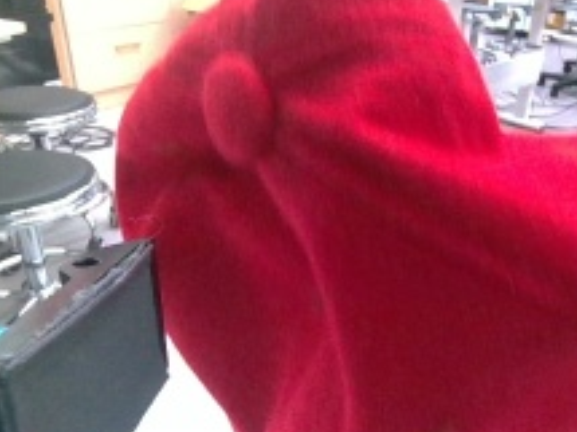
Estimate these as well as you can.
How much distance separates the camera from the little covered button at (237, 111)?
In camera coordinates, the little covered button at (237, 111) has a depth of 4.1 inches.
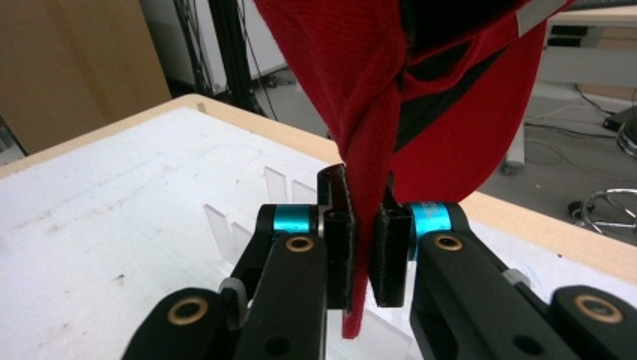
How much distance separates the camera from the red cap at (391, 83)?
In camera coordinates, the red cap at (391, 83) has a depth of 2.9 inches.
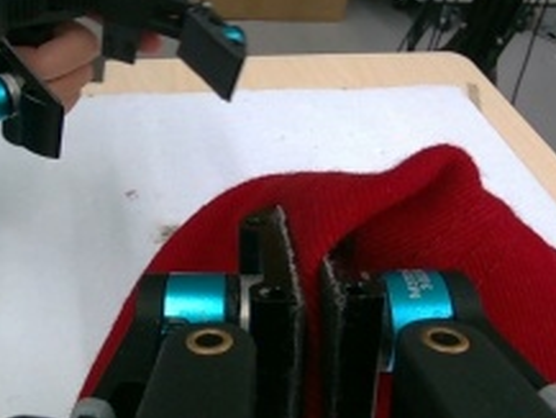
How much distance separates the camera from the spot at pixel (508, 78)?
In camera coordinates, the spot at pixel (508, 78) has a depth of 82.5 inches.
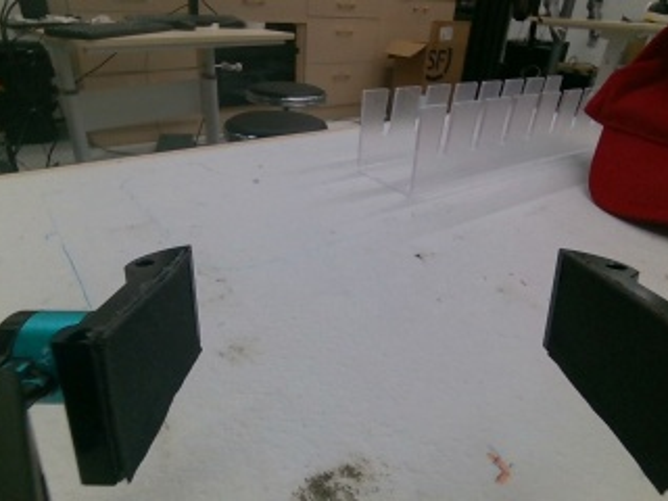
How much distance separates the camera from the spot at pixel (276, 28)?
In camera coordinates, the spot at pixel (276, 28) has a depth of 105.8 inches.
